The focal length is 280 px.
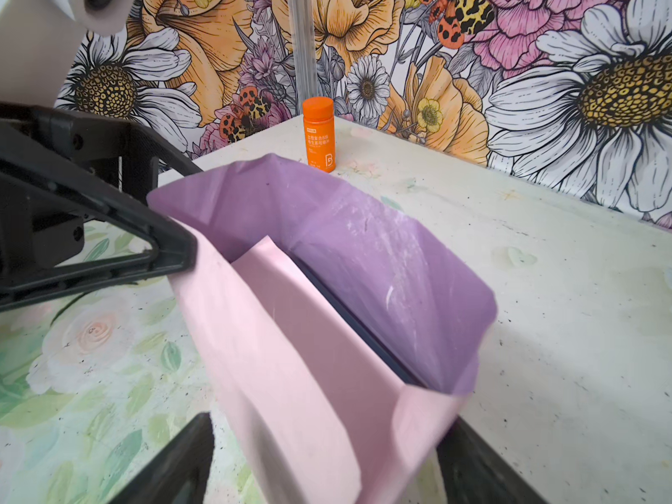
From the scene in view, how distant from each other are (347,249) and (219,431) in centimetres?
20.2

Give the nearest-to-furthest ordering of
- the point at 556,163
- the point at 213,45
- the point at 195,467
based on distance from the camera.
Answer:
1. the point at 195,467
2. the point at 556,163
3. the point at 213,45

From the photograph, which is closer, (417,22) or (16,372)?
(16,372)

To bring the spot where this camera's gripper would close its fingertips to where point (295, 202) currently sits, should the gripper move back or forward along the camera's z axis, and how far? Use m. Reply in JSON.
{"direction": "forward", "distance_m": 0.069}

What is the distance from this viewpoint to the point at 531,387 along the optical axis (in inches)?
10.14

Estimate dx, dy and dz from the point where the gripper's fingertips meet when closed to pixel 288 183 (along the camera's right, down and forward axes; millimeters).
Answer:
(-22, -90, 66)

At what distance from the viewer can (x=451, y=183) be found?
19.35 inches

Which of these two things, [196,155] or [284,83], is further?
[284,83]

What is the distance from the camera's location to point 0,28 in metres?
0.107

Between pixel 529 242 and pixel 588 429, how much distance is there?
0.722 ft

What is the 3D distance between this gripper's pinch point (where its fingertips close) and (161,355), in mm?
271

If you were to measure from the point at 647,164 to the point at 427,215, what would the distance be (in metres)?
0.294

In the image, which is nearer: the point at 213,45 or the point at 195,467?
the point at 195,467

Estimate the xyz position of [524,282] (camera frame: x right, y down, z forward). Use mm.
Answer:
(223, 34, 342)

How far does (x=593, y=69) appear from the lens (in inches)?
15.95

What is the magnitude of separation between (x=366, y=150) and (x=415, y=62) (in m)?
0.178

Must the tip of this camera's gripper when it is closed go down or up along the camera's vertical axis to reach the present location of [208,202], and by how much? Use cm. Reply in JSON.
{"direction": "up", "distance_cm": 7.9}

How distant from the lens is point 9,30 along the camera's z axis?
11.0 cm

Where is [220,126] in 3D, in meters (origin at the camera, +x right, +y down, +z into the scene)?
(-0.275, -0.275, 0.670)

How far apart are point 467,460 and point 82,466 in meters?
0.311

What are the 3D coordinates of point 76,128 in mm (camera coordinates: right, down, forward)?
(-130, -58, 138)

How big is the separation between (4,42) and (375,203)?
0.161 metres

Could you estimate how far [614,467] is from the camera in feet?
0.705

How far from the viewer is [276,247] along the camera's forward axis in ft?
0.556

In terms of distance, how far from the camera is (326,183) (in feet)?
0.471

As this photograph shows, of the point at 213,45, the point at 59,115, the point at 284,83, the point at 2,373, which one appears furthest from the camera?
the point at 284,83

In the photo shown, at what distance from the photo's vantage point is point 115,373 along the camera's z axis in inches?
10.81
